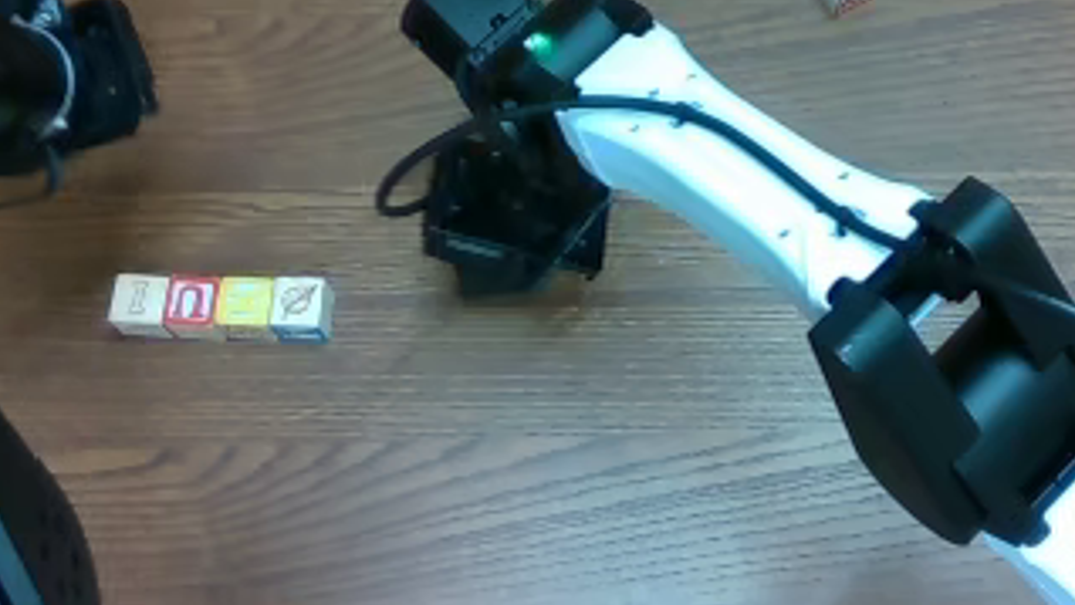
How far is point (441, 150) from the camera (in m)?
0.854
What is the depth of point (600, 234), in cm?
86.7
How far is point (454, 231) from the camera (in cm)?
82.9
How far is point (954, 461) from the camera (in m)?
0.580
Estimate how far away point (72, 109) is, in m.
0.765
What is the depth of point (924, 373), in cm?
56.6
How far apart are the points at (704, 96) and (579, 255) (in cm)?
22.5
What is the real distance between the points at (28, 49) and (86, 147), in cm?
8.2
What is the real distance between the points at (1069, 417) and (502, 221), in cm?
34.2
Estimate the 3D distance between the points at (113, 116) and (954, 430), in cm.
45.7
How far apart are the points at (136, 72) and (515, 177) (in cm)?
19.6
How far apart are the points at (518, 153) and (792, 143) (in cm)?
14.6
